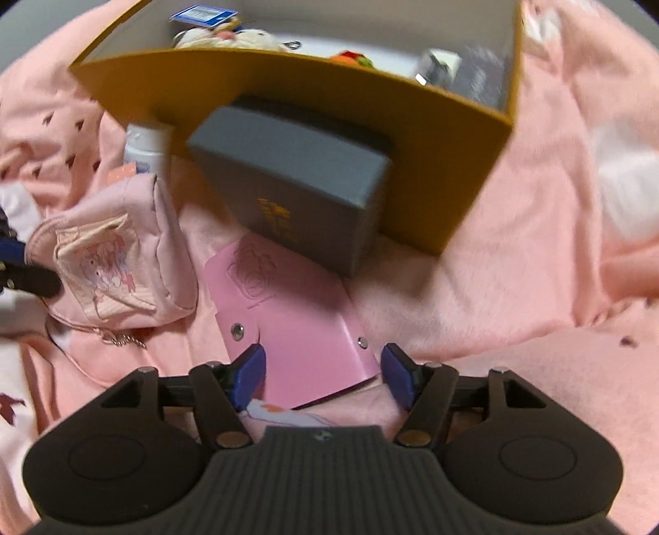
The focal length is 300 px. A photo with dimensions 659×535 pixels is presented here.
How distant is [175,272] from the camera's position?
0.516ft

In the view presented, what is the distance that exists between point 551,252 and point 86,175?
389mm

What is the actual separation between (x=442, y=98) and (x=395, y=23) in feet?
0.801

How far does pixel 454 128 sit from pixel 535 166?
0.147 metres

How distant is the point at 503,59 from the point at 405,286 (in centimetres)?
13.3

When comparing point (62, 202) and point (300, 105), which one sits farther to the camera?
point (62, 202)

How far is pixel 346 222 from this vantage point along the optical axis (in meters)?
0.101

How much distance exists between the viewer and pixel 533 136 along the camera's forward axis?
171 millimetres

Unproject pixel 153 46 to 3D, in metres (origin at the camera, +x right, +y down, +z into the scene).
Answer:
(-0.158, -0.218, 0.196)

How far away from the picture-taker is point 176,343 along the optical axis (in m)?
0.182

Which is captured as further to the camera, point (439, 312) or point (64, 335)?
point (64, 335)

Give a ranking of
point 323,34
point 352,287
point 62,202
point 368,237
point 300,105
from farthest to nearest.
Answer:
point 323,34 > point 62,202 > point 352,287 > point 368,237 > point 300,105

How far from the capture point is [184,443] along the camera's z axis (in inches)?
2.01

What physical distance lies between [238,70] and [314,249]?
0.086m

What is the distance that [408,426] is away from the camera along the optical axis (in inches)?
2.42

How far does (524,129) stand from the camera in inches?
6.93

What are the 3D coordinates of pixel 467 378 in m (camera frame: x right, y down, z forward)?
(0.047, 0.033, 0.088)

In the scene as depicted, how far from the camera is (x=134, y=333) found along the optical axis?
18.7 centimetres

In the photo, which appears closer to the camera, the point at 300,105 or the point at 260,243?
the point at 300,105

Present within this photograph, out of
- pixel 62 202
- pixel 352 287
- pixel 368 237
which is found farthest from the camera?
pixel 62 202

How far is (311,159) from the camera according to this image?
9.5cm

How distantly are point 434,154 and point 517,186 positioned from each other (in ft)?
0.387

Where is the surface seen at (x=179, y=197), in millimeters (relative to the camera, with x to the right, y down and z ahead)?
(-106, -60, 208)
